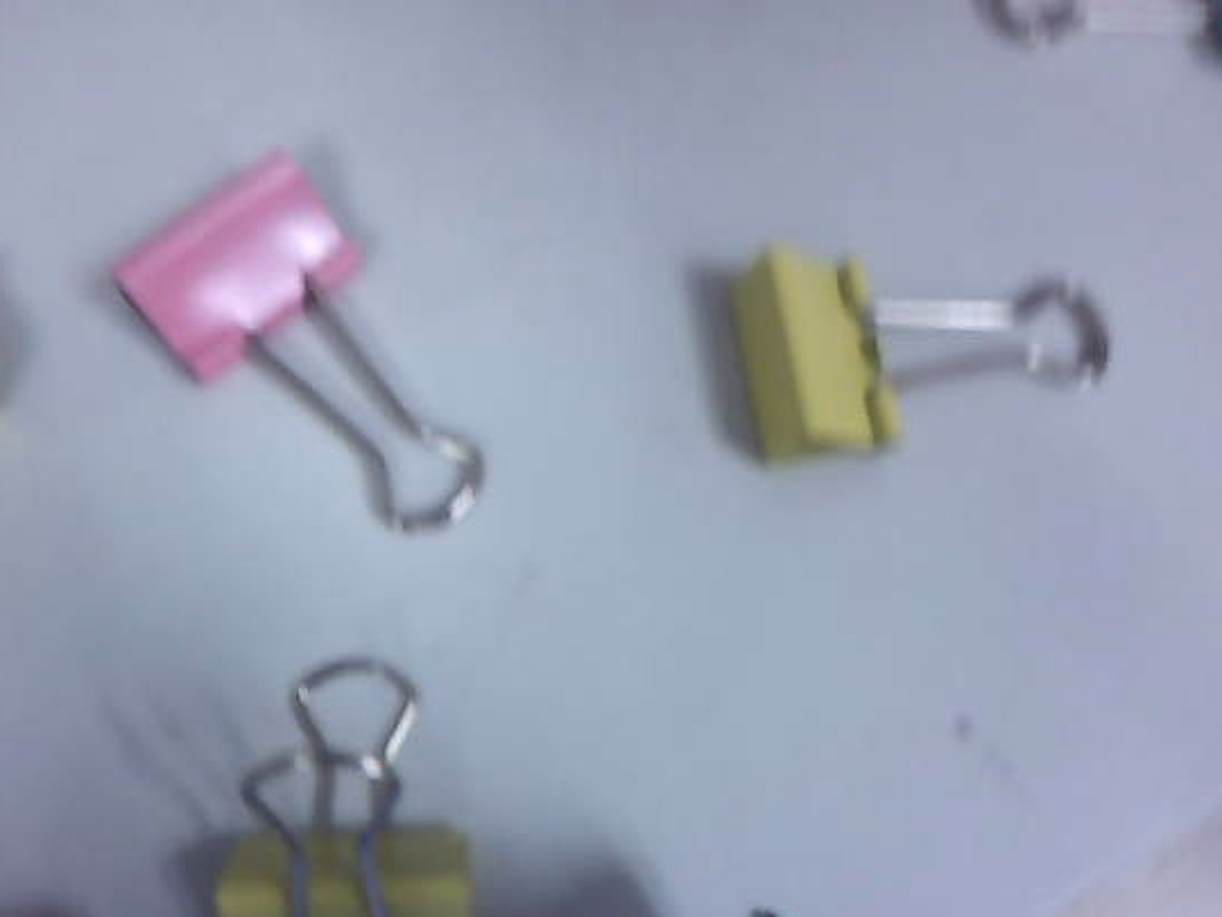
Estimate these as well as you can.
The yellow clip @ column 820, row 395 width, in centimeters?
Roughly 1.6 cm
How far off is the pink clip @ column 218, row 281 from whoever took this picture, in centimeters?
Roughly 11.8 cm
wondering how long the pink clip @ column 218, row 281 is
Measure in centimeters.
Roughly 2.5 cm
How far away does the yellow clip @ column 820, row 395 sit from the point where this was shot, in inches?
Roughly 4.8 in
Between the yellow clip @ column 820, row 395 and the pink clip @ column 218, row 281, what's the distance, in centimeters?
Roughly 7.1 cm
